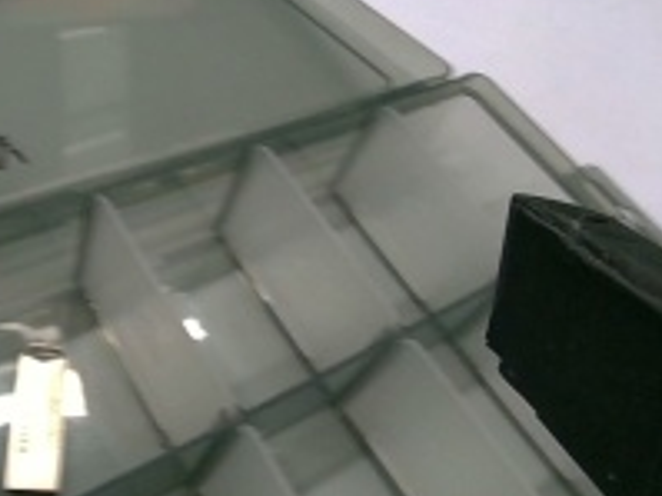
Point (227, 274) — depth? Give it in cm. 21.8
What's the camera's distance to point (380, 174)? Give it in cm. 23.5
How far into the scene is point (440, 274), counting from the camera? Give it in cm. 22.9
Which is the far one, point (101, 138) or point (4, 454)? point (101, 138)
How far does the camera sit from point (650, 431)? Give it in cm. 8.4
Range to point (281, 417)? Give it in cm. 17.5
